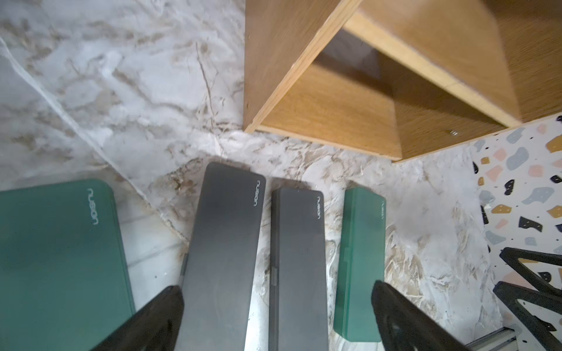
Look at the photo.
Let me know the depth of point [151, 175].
20.2 centimeters
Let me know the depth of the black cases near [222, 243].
19.8 centimeters
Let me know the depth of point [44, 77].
17.7 centimeters
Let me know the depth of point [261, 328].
22.7 centimeters
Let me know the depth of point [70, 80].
18.5 centimeters
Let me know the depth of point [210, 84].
24.9 centimeters
